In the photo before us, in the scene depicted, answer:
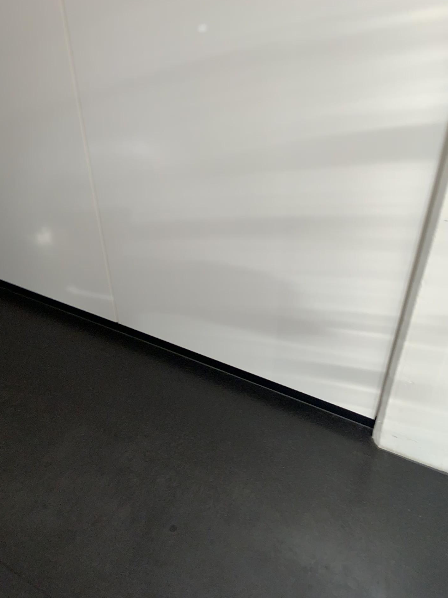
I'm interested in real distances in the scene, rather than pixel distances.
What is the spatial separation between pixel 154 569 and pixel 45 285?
136 centimetres

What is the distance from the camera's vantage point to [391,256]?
1381mm

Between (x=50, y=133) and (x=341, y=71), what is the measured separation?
1058 mm

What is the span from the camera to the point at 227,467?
1.66 meters

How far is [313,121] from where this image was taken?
128 centimetres

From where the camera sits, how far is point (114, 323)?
2177 mm

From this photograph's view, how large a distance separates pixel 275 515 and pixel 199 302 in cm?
76

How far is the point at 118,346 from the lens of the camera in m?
2.16

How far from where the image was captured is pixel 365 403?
1.72 meters

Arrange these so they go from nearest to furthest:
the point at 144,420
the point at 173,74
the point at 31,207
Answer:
1. the point at 173,74
2. the point at 144,420
3. the point at 31,207

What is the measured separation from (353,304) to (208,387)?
27.9 inches

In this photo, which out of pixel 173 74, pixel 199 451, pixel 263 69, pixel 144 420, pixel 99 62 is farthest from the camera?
pixel 144 420

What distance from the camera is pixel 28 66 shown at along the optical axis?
5.40 feet

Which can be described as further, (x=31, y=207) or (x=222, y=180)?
(x=31, y=207)

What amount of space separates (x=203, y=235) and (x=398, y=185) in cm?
65

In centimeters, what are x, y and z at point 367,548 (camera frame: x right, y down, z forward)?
(41, 72, 144)

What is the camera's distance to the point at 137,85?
1483 mm

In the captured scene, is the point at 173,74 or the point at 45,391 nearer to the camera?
the point at 173,74

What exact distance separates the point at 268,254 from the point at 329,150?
15.6 inches

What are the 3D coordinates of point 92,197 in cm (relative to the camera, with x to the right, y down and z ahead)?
(-48, -37, 183)

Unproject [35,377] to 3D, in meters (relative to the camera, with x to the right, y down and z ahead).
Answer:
(-0.75, 0.31, 2.00)

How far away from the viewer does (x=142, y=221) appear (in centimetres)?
177
